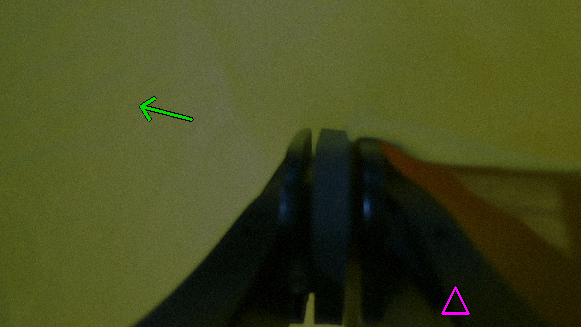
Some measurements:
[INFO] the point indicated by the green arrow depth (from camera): 0.285 m
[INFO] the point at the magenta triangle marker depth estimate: 0.063 m
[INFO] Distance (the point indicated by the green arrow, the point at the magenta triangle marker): 0.255 m
